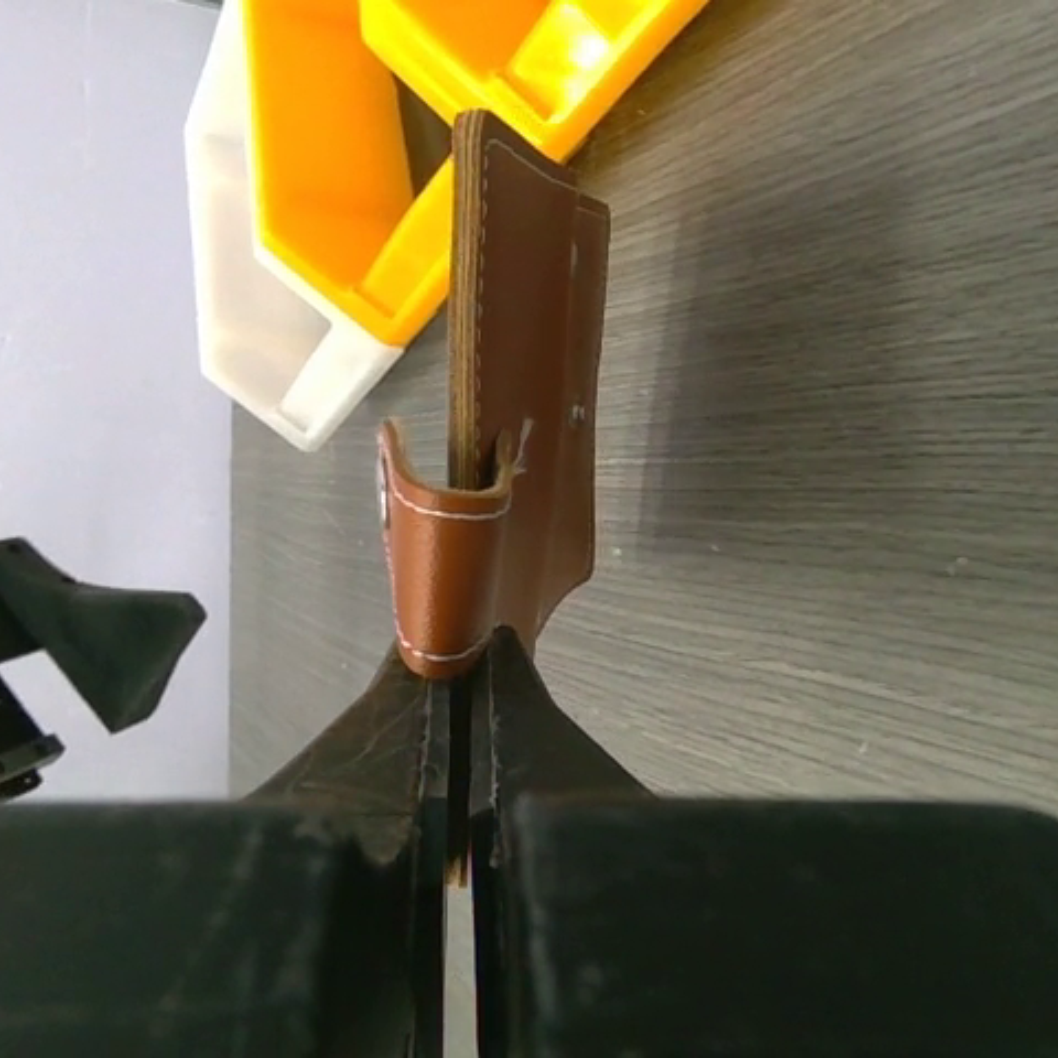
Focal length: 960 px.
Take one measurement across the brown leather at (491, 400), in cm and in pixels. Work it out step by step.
Actual size ≈ 7.1 cm
Endpoints: (480, 655), (503, 125)
Size in the image = √((503 − 480)² + (655 − 125)²) = 530 px
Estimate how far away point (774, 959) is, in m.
0.03
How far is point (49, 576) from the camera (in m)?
0.39
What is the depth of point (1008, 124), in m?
0.18
